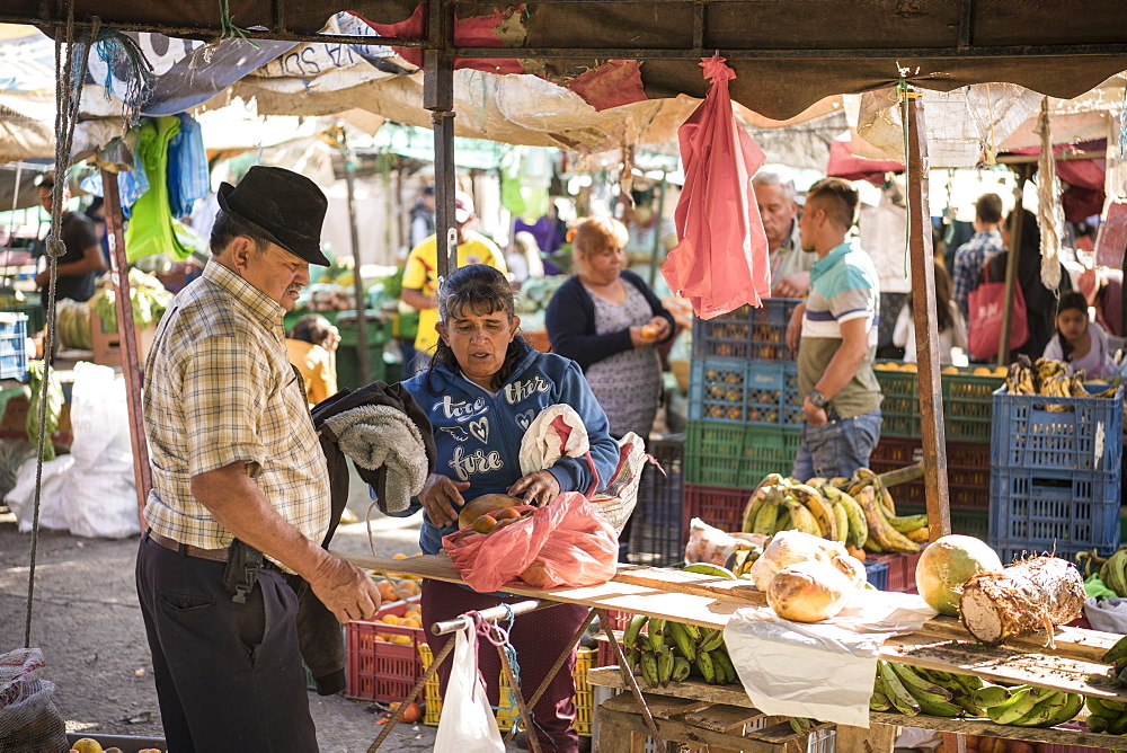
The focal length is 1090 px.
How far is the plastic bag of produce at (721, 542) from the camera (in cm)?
448.0
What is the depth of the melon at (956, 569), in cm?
315.4
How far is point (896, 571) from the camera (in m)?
5.055
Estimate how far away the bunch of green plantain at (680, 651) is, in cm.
329.5
